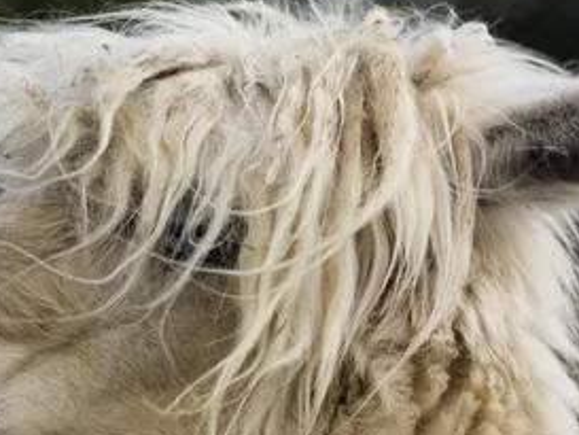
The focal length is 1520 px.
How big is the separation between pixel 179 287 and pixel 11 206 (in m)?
0.28

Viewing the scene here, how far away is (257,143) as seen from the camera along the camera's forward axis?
210 centimetres

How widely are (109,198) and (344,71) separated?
0.38 m

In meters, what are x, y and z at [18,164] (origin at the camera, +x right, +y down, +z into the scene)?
(-0.39, -0.08, 2.17)

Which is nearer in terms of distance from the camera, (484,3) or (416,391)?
(416,391)

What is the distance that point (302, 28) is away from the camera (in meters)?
2.29

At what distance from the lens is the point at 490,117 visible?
2156 mm

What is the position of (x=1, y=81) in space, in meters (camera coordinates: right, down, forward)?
(-0.43, -0.20, 2.26)

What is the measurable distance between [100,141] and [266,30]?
0.39 meters

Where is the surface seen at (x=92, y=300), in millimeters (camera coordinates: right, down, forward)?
(-267, 112, 2043)

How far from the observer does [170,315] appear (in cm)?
208

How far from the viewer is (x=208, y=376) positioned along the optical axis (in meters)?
2.04

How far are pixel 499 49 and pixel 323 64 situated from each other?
1.06 ft

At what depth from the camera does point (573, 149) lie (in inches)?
81.4

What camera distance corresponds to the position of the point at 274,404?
2.03 metres

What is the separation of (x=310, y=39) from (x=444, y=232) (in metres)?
0.37

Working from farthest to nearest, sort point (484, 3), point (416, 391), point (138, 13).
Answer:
point (484, 3)
point (138, 13)
point (416, 391)

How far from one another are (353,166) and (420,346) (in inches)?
10.3

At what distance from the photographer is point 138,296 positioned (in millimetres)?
2054

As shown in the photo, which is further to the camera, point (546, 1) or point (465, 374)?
point (546, 1)

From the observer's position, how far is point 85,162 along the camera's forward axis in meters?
2.09

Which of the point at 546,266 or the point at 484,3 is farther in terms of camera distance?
the point at 484,3

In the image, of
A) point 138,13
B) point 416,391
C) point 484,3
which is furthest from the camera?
point 484,3
